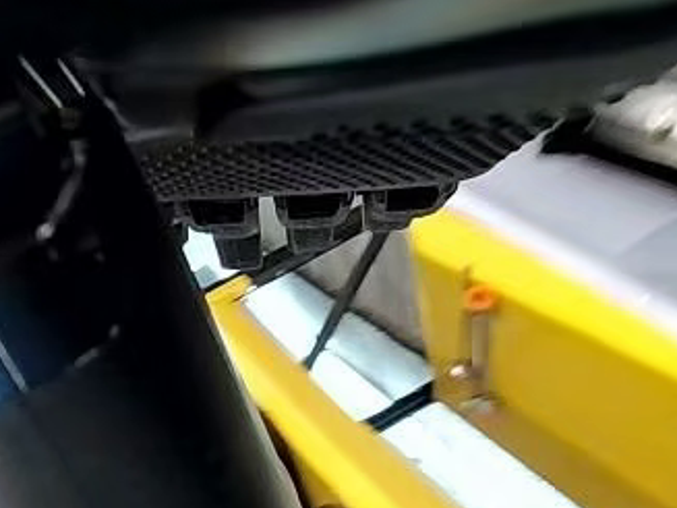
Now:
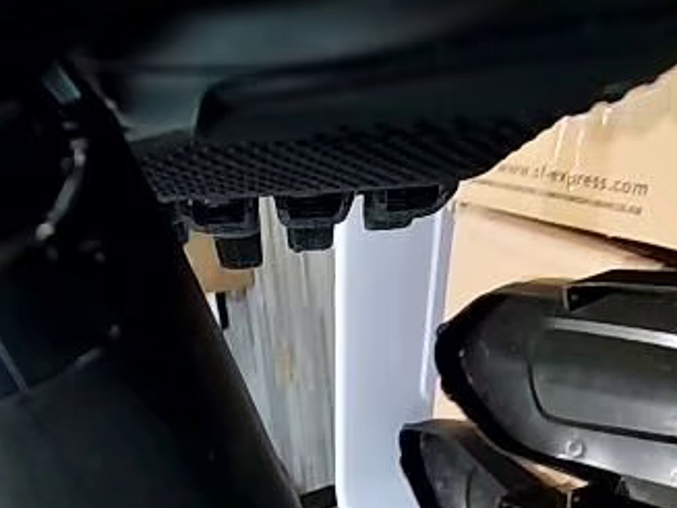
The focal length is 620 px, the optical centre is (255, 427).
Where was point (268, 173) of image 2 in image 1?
on the gripper
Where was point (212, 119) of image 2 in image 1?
on the gripper
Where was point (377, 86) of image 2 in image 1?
on the gripper
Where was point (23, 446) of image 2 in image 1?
on the gripper
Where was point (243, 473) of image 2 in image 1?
on the gripper
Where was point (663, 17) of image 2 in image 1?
on the gripper
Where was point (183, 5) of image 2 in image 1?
on the gripper
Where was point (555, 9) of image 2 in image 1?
on the gripper
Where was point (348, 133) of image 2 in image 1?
on the gripper
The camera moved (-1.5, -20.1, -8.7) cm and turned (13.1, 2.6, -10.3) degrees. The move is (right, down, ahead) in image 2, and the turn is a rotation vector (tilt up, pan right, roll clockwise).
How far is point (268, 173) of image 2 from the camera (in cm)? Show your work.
Same point in image 1: it moves with the camera, so can't triangulate
Depth by eye: about 7.4 cm
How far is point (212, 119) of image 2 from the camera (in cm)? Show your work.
Same point in image 1: it moves with the camera, so can't triangulate
Depth by eye: about 5.8 cm
